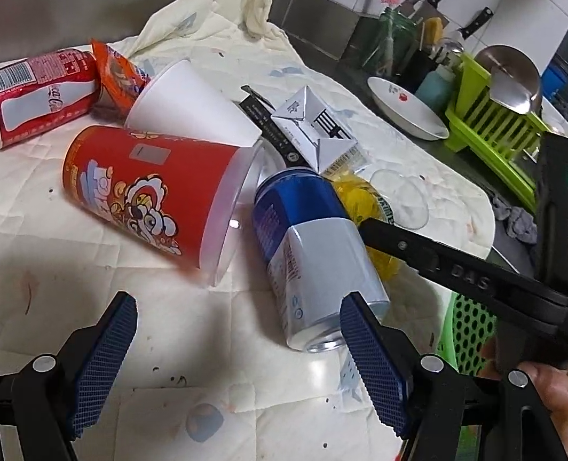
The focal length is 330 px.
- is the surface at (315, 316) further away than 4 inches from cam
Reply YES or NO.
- YES
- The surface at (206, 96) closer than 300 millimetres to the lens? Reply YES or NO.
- YES
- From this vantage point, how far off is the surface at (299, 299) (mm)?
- Approximately 173 millimetres
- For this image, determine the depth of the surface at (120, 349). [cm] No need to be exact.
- Approximately 9 centimetres
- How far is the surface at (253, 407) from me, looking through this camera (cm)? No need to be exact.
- Approximately 17 centimetres
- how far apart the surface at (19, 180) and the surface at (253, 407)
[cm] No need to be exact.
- Approximately 23 centimetres
